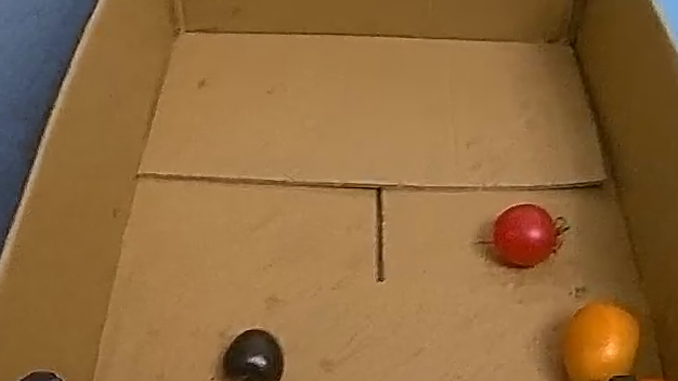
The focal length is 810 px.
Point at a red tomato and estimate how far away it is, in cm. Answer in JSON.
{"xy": [526, 233], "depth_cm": 38.2}
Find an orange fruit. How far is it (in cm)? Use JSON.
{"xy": [599, 341], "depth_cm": 32.8}
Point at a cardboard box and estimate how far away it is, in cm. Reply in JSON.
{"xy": [304, 106], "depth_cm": 47.2}
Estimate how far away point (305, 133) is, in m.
0.458
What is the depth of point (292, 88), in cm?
48.3
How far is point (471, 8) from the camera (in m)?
0.496
